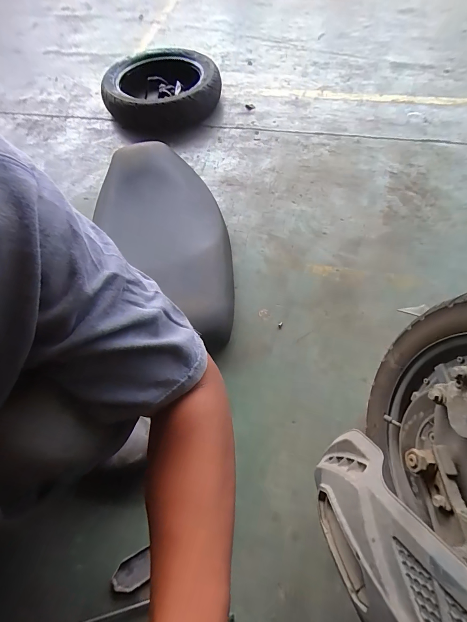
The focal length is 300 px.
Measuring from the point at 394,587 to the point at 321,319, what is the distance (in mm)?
496

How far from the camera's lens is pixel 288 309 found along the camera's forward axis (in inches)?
28.66

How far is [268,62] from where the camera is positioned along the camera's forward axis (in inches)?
51.95

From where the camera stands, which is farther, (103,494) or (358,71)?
(358,71)

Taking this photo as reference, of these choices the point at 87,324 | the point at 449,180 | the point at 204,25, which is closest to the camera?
the point at 87,324

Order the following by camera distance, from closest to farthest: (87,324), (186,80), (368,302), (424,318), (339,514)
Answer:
(87,324), (339,514), (424,318), (368,302), (186,80)

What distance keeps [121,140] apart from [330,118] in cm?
74.9

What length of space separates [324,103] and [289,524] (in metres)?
1.311

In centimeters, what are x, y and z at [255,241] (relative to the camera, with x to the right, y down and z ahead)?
(6.1, -19.1, 83.1)

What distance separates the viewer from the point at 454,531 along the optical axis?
32.3 centimetres

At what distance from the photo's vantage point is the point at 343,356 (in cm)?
67.7

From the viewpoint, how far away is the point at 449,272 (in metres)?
0.745

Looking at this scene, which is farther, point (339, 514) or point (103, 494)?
point (103, 494)

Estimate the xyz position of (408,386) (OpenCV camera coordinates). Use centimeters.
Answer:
(29.0, 12.5, 50.1)

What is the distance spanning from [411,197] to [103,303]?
37.58 inches

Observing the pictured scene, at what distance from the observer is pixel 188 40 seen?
1.508 m

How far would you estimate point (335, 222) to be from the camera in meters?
0.853

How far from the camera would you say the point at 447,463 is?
338 mm

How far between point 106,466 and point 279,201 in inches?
31.37

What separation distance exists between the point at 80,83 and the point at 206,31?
2.209 ft

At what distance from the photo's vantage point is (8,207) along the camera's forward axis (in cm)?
16.3

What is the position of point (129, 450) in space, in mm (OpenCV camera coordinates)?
(-188, 251, 547)
